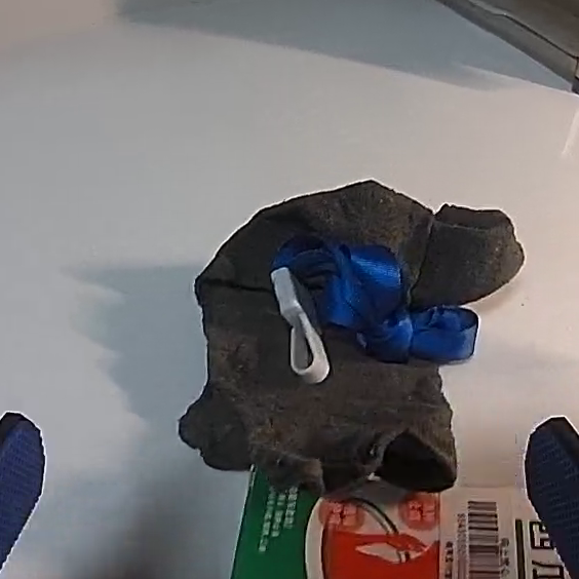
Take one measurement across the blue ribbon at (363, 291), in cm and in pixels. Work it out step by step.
True size ≈ 7.2 cm
Opposite edges: (289, 240), (462, 359)
Size in pixels = √((462 − 289)² + (359 − 240)²) = 210 px
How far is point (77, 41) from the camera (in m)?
0.42
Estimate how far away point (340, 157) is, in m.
0.31
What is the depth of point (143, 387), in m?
0.20
